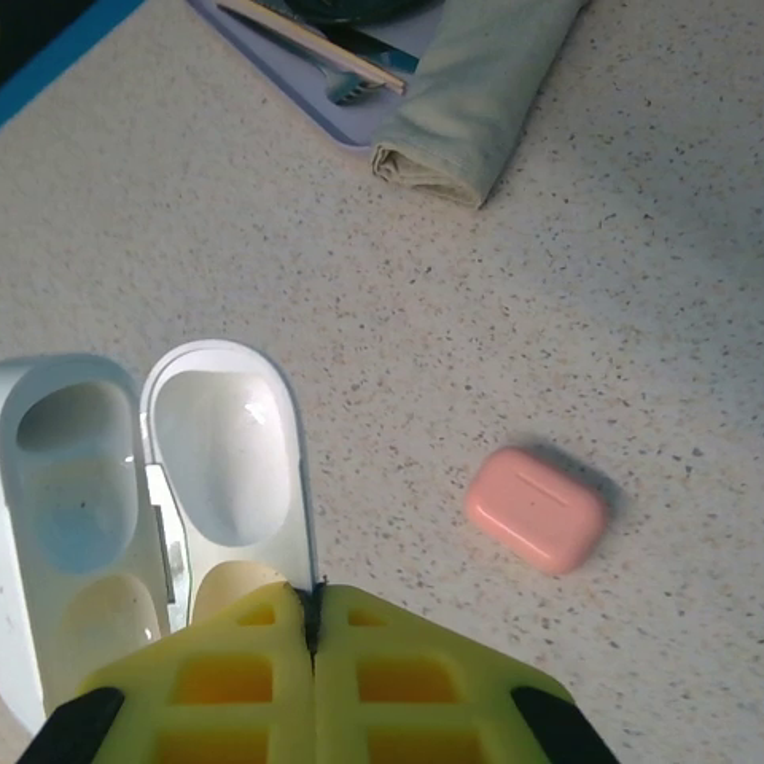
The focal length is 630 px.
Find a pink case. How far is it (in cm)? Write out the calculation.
Location: (532, 508)
Edge pixels: (476, 476), (593, 546)
Span in pixels = √((593 - 476)² + (546 - 476)²) = 136 px
Real span ≈ 5.8 cm
Depth = focal length · real span / span in pixels = 630 · 5.8 / 136 = 26.9 cm
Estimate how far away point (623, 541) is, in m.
0.283
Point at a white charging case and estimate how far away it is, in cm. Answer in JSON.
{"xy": [118, 521], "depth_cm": 9.5}
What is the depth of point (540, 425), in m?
0.315
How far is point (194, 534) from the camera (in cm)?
9.1
